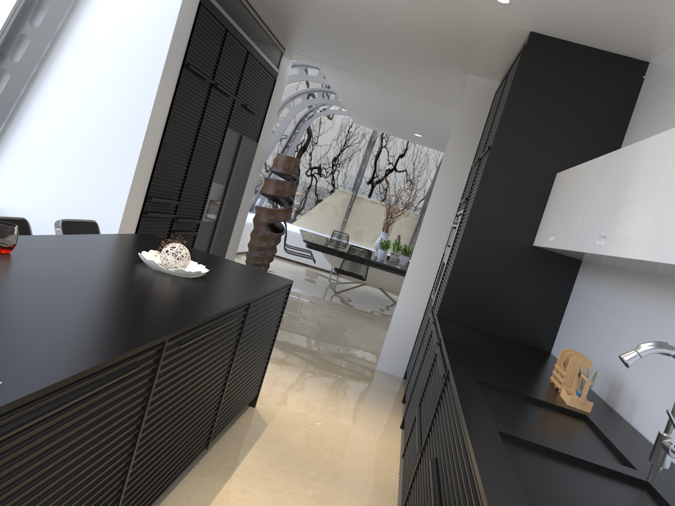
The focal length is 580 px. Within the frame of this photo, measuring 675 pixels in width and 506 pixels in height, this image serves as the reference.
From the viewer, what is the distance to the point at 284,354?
5.17 meters

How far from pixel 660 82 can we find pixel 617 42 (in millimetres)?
390

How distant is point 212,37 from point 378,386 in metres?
3.24

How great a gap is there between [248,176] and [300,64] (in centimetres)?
263

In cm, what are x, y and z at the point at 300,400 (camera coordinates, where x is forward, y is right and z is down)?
(413, -26, 104)

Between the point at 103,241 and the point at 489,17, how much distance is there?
2.87 m

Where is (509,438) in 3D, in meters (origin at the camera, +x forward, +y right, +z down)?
(1.85, 0.54, 0.59)

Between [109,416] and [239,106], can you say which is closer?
[109,416]

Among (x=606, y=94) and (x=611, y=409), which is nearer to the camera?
(x=611, y=409)

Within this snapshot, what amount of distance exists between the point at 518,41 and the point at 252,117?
9.90 feet

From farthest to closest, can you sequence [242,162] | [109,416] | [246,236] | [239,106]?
[246,236]
[242,162]
[239,106]
[109,416]

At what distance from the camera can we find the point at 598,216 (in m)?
2.76

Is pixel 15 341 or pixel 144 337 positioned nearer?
pixel 15 341

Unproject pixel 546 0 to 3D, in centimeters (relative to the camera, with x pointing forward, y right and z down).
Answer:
(345, 124, -149)

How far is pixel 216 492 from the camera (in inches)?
103

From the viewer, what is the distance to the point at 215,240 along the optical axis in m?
6.30

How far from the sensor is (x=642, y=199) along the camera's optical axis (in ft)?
7.47

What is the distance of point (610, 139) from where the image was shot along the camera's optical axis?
154 inches

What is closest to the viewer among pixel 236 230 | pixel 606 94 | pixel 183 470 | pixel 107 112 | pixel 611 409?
pixel 183 470

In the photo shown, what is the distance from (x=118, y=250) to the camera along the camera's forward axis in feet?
9.53

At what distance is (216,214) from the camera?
6100mm

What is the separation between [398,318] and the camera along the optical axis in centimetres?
556

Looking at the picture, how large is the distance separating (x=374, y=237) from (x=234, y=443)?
31.6 ft
